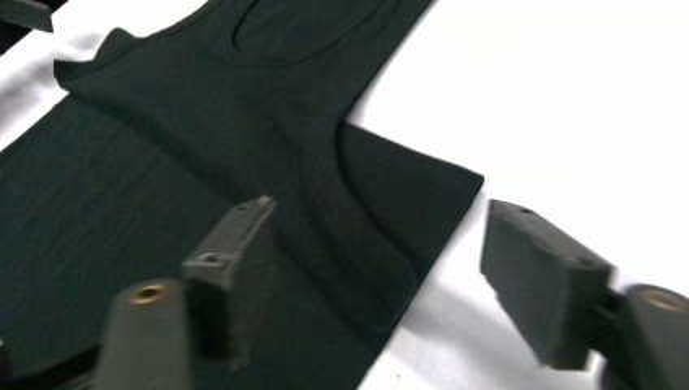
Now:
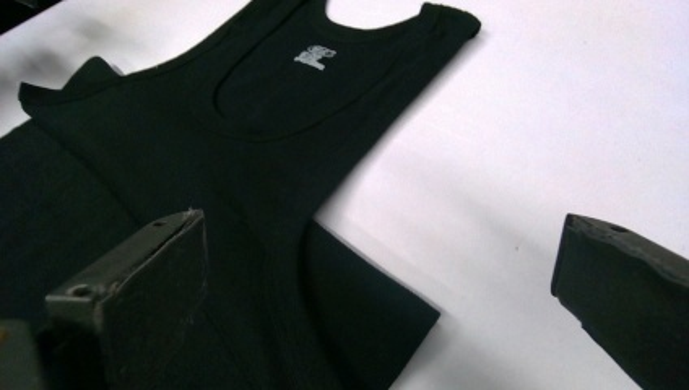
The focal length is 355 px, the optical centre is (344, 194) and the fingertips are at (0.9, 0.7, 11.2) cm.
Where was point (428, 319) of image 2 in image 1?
[472, 184]
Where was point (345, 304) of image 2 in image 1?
[386, 183]
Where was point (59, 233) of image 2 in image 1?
[109, 181]
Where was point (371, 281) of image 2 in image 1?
[409, 159]
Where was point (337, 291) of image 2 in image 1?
[376, 174]
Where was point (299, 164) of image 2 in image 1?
[325, 76]
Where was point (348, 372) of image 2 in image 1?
[397, 241]
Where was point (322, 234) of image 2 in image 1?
[356, 130]
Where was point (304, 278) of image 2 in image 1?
[343, 168]
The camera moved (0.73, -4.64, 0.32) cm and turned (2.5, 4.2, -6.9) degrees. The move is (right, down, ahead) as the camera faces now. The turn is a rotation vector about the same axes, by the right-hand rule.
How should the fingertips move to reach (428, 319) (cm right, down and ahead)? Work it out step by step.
In image 1: (472, 184)
Lens distortion: small
With the camera's turn undone = (472, 184) rotated by (-2.5, -4.2, 6.9) degrees = (443, 213)
Parallax in y = 213 - 319 = -106 px
Pixels from centre = 213 - 194 = 19 px
Depth = (focal length * move down - pixels from centre * move ahead) / parallax = (355 * (-4.64) - 19 * 0.32) / (-106) = (-1647.2 - 6.08) / (-106) = -1653.28 / (-106) = 15.6 cm
Right of the camera = (x - centre x) * depth / focal length = (428 - 344) * 15.6 / 355 = 3.7 cm
Down from the camera = (y - centre y) * depth / focal length = (319 - 194) * 15.6 / 355 = 5.5 cm
From the fingertips = (right, down, depth) - fingertips = (3.7, 5.5, 15.6) - (0.9, 0.7, 11.2) = (2.8, 4.8, 4.4) cm
Between the fingers? no
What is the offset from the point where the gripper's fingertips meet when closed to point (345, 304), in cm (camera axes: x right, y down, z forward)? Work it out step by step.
In image 1: (386, 183)
Lens distortion: small
With the camera's turn undone = (386, 183) rotated by (-2.5, -4.2, 6.9) degrees = (360, 202)
Parallax in y = 202 - 304 = -102 px
Pixels from centre = 202 - 194 = 8 px
Depth = (focal length * move down - pixels from centre * move ahead) / parallax = (355 * (-4.64) - 8 * 0.32) / (-102) = (-1647.2 - 2.56) / (-102) = -1649.76 / (-102) = 16.2 cm
Right of the camera = (x - centre x) * depth / focal length = (345 - 344) * 16.2 / 355 = 0.0 cm
Down from the camera = (y - centre y) * depth / focal length = (304 - 194) * 16.2 / 355 = 5.0 cm
From the fingertips = (right, down, depth) - fingertips = (0.0, 5.0, 16.2) - (0.9, 0.7, 11.2) = (-0.9, 4.3, 5.0) cm
Between the fingers? no
